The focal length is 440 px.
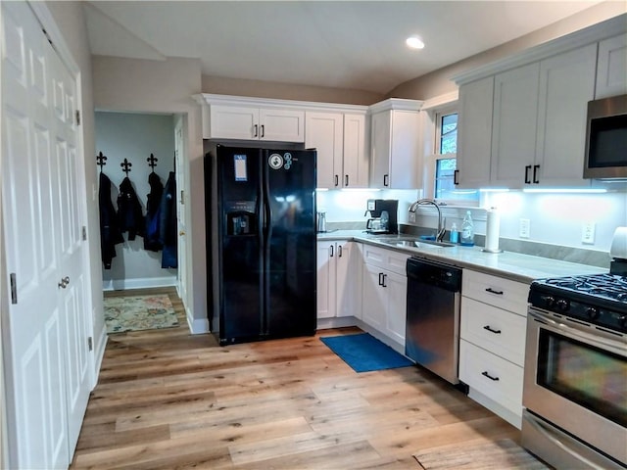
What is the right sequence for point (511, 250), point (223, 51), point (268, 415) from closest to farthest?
point (268, 415)
point (511, 250)
point (223, 51)

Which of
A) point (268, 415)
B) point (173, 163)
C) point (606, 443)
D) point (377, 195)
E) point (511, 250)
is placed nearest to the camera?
point (606, 443)

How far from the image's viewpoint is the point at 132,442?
7.89 ft

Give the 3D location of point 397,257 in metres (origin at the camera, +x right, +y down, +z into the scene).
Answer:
(0.67, 0.18, 3.56)

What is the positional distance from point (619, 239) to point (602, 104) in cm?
72

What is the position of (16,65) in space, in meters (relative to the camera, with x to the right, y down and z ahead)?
(-0.98, -0.56, 1.46)

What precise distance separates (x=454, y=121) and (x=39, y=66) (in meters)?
3.31

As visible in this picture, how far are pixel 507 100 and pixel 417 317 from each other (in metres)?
1.62

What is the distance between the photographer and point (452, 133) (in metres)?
4.08

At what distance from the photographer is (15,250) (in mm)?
1376

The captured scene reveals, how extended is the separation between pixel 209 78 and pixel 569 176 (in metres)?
3.22

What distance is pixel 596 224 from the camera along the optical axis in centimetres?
267

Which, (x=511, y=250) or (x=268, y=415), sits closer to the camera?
(x=268, y=415)

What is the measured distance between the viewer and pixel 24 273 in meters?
1.48

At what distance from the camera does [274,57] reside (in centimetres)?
405

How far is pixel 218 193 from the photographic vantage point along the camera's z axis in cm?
371

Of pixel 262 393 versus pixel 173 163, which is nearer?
pixel 262 393

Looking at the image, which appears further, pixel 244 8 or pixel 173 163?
pixel 173 163

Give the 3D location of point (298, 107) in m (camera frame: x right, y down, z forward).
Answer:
(-0.15, -1.23, 4.27)

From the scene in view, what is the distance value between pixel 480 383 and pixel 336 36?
2.91 m

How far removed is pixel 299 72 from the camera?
4.35 m

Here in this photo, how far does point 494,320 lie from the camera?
8.57 feet

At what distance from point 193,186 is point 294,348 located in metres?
1.72
